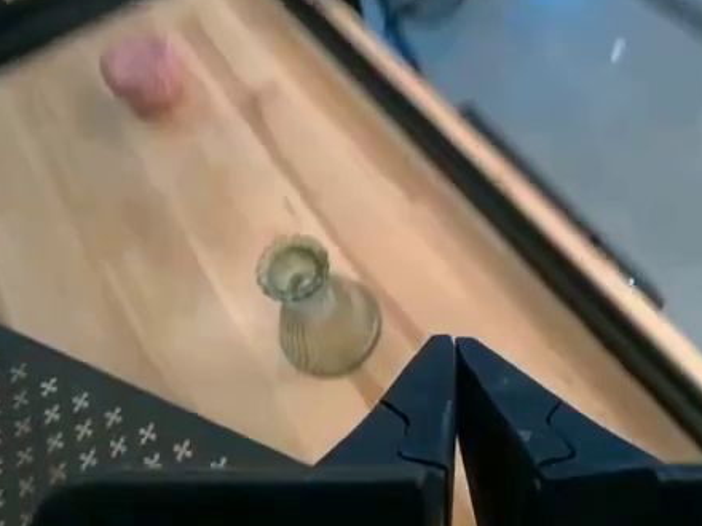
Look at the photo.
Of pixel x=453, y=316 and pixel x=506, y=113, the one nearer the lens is pixel x=453, y=316.
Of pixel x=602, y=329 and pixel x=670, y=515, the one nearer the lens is pixel x=670, y=515.
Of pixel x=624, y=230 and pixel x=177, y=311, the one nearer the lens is pixel x=177, y=311.
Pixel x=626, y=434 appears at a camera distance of 27.7 cm.
